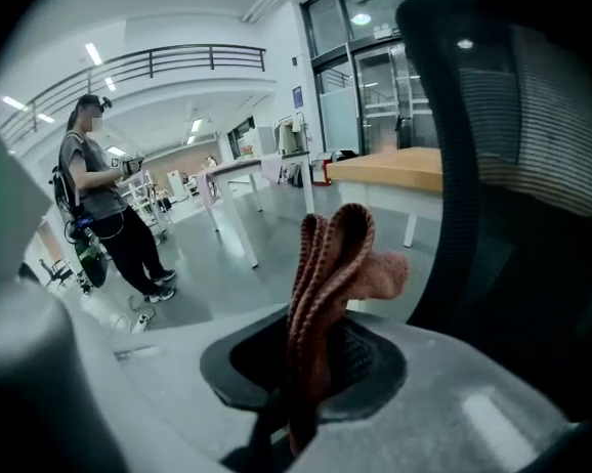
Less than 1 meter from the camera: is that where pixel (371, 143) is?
nope
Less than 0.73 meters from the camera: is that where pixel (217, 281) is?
nope
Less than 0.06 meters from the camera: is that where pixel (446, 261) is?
nope
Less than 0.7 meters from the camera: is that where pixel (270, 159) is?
nope
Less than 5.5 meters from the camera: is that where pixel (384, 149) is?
yep
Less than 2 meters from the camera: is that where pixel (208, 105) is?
nope
